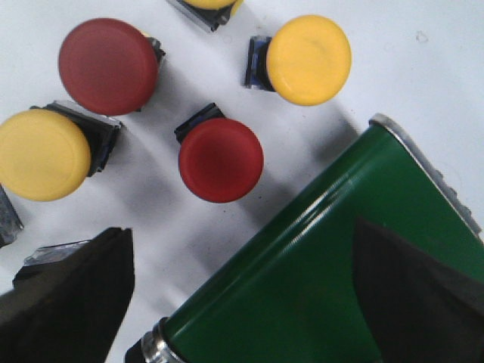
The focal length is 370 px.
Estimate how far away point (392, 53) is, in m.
0.244
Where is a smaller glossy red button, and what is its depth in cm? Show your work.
Pixel: (221, 160)
Opposite edges: (183, 182), (252, 131)
Span in pixels = √((252 - 183)² + (182 - 131)²) = 86 px
True span ≈ 3.9 cm
Distance from the camera = focal length × true span / span in pixels = 370 × 3.9 / 86 = 16.8 cm
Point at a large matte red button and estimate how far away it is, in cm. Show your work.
Pixel: (109, 66)
Opposite edges: (87, 108), (129, 24)
Span in pixels = √((129 - 87)² + (108 - 24)²) = 94 px
True span ≈ 3.8 cm
Distance from the camera = focal length × true span / span in pixels = 370 × 3.8 / 94 = 15.0 cm
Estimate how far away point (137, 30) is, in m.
0.151
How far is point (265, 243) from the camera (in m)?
0.186
